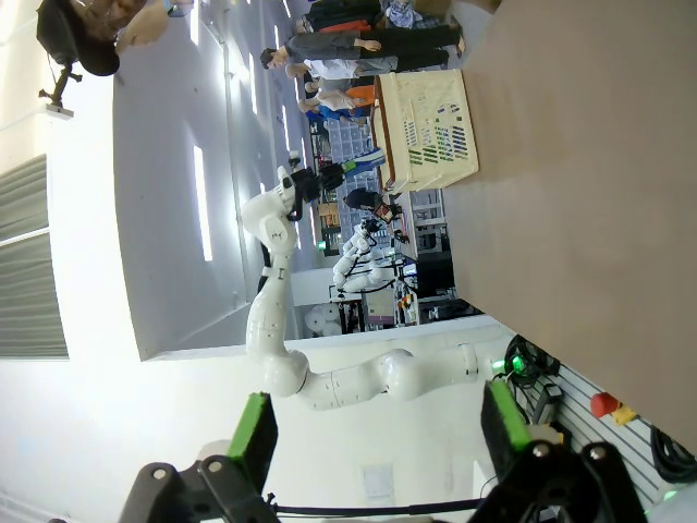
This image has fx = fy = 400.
Estimate the real-world distance between point (90, 235) and point (73, 268). Report lengths in feet. Leave out the unit. -> 0.9
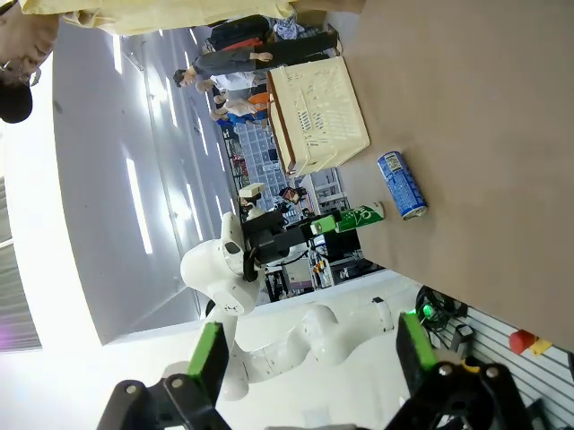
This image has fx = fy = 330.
Estimate the real-world distance between point (393, 379) and point (258, 51). Report lengths in feet. Leave out the unit. -> 10.5
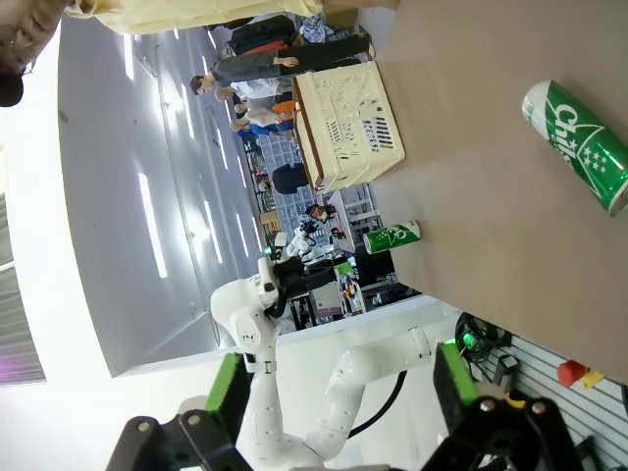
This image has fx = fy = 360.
Estimate the real-world distance between point (529, 385) and point (624, 198). Report lengths in feet. Leave out the unit. -> 2.0
